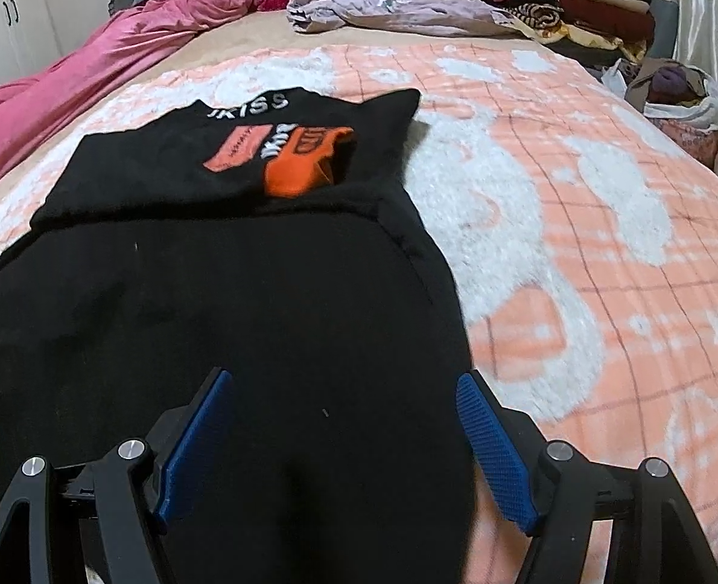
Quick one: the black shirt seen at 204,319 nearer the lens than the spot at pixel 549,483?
no

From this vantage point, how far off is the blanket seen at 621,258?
approximately 210 mm

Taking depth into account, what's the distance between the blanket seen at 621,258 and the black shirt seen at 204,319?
approximately 269 mm

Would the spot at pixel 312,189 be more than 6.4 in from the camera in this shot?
yes

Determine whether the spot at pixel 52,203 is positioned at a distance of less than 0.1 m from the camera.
no

